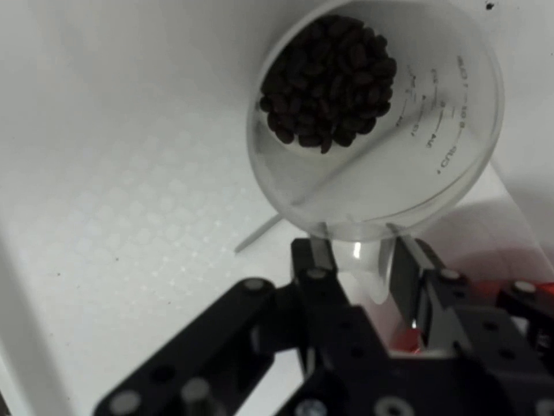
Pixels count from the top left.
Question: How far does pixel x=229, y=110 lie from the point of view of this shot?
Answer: I'd estimate 224 mm.

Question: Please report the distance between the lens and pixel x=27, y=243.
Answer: 243 mm or so.

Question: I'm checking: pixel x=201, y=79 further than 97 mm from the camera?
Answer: Yes

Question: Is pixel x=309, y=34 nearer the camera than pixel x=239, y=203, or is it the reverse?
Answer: Going with pixel x=309, y=34.

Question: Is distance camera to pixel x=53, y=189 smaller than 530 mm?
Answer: Yes

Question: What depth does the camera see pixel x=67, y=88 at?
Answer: Pixel x=67, y=88 sits about 214 mm away.

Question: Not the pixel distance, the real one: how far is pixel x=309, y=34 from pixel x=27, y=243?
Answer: Approximately 193 mm.

